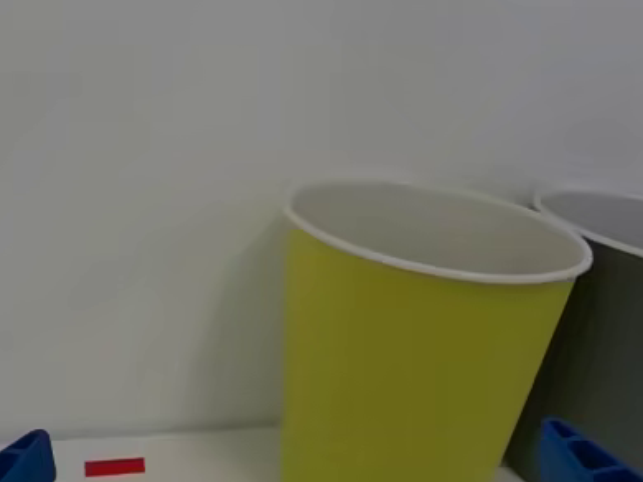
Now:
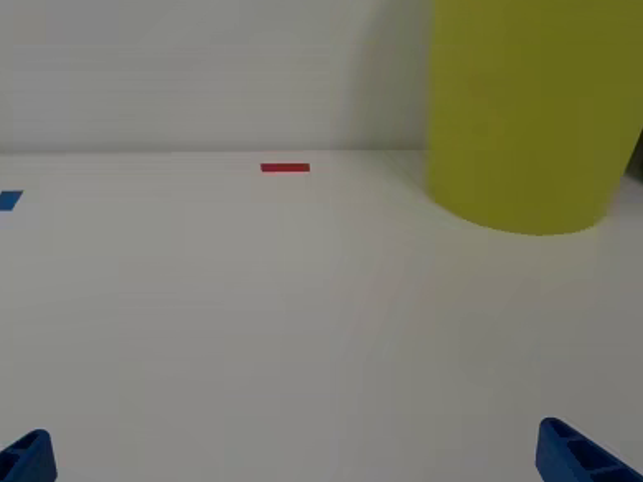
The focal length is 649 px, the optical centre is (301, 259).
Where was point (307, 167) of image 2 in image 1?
[141, 465]
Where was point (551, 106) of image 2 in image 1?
[420, 442]
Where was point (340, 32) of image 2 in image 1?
[182, 309]
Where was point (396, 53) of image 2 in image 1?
[245, 330]
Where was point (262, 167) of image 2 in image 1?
[87, 468]
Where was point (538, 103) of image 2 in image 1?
[406, 438]
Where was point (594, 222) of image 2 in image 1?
out of view
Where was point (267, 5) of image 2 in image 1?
[97, 284]
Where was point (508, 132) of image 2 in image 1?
[374, 464]
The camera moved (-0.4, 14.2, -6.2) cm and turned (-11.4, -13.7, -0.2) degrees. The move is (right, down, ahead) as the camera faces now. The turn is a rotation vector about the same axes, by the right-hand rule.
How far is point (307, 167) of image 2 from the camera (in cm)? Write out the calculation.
Same point in image 1: (141, 465)
Lens distortion: small
Corrected for the turn = (141, 465) rotated by (11.4, 13.7, 0.2) degrees = (302, 325)
Disparity in y = 325 - 167 = 158 px
Pixels from centre = 325 - 259 = 66 px
Depth = (focal length * move down - pixels from centre * move ahead) / disparity = (649 * 14.2 - 66 * (-6.2)) / 158 = (9215.8 - (-409.2)) / 158 = 9625 / 158 = 60.9 cm
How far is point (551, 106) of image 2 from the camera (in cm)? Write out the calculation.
Same point in image 1: (420, 442)
Lens distortion: small
Corrected for the turn = (420, 442) rotated by (11.4, 13.7, 0.2) degrees = (583, 317)
Disparity in y = 317 - 106 = 211 px
Pixels from centre = 317 - 259 = 58 px
Depth = (focal length * move down - pixels from centre * move ahead) / disparity = (649 * 14.2 - 58 * (-6.2)) / 211 = (9215.8 - (-359.6)) / 211 = 9575.4 / 211 = 45.4 cm
